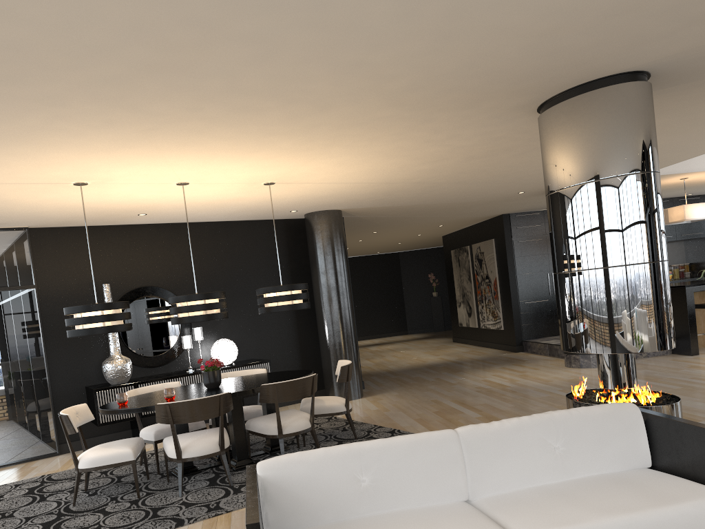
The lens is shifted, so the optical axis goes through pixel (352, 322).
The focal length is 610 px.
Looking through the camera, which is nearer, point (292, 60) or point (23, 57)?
point (23, 57)

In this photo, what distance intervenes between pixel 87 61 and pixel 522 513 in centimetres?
284

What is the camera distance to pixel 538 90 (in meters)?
4.14

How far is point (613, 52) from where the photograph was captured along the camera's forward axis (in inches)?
141

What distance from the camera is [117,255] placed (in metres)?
7.73

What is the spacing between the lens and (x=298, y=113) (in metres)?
4.03

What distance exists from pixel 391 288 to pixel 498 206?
945 cm

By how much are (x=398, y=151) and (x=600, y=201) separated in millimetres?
1988

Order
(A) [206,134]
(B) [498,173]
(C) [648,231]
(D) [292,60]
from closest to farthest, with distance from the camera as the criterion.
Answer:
1. (D) [292,60]
2. (C) [648,231]
3. (A) [206,134]
4. (B) [498,173]

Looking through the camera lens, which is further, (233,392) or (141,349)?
(141,349)

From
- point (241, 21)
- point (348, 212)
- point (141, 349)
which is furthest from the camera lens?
point (348, 212)

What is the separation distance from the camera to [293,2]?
253cm

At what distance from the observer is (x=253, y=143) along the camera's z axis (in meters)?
4.65

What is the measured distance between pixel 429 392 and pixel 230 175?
444 cm

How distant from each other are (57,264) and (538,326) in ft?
28.5

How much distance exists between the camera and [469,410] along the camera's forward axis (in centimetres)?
715

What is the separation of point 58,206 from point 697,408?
21.9ft

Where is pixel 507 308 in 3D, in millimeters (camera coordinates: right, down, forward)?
(3108, -277, 12168)

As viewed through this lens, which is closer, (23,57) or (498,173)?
(23,57)

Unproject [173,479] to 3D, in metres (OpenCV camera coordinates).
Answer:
(-1.63, 1.43, 5.54)

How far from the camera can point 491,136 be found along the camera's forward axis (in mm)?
5324

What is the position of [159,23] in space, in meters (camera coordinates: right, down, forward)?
(-0.82, -1.27, 2.58)

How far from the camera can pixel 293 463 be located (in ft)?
9.08
